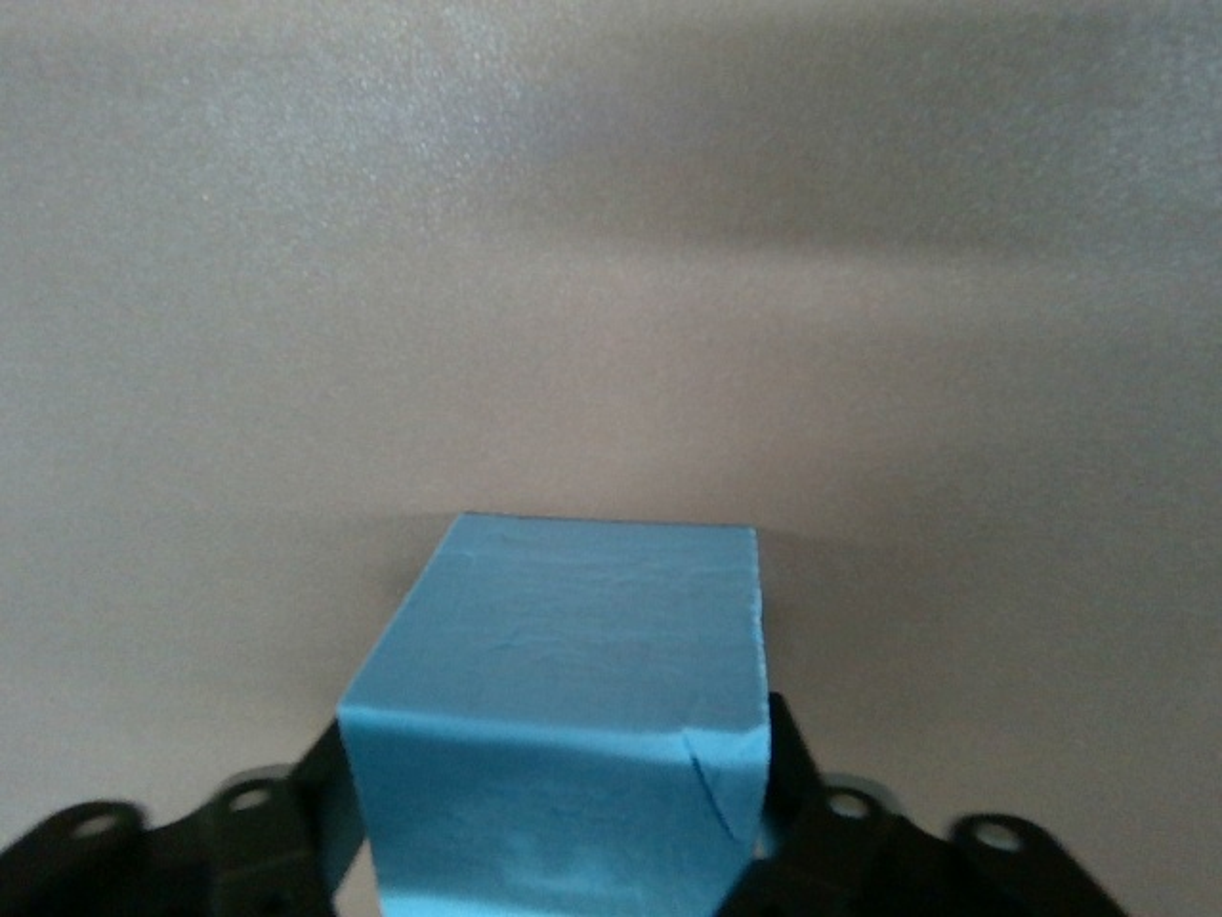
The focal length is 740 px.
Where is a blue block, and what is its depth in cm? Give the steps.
Position in the image: (554, 717)
Edges: (338, 716), (766, 716)
Apparent size = 766 − 338 = 428 px
Real size ≈ 6.2 cm
Depth = focal length × real size ÷ apparent size = 740 × 6.2 ÷ 428 = 10.7 cm
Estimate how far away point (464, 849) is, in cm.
11.6
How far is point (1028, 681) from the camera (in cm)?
14.7
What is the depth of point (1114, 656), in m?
0.143
